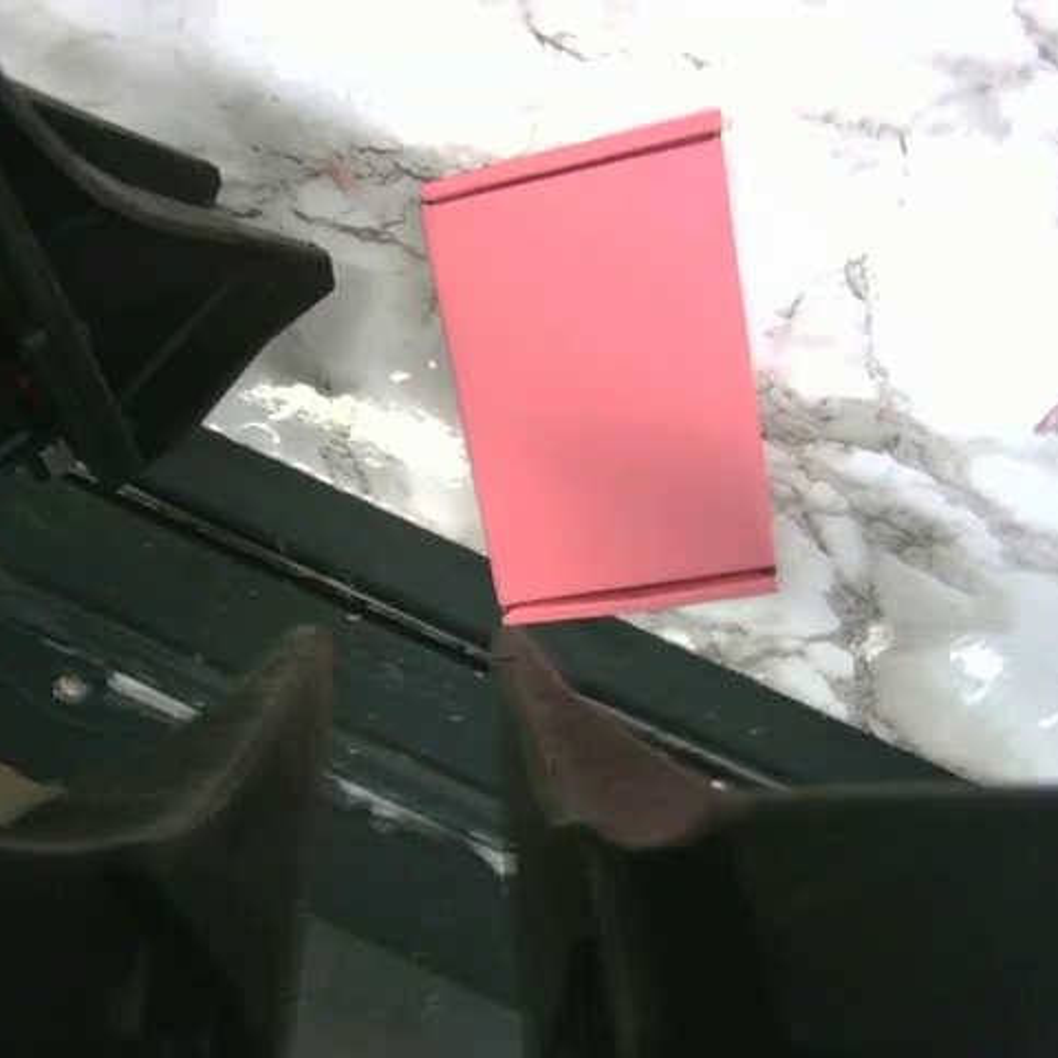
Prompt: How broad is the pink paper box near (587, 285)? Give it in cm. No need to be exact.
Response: Roughly 8 cm.

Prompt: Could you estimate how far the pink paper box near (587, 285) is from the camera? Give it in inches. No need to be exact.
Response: Roughly 9 in.

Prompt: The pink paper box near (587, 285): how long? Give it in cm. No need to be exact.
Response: Roughly 13 cm.

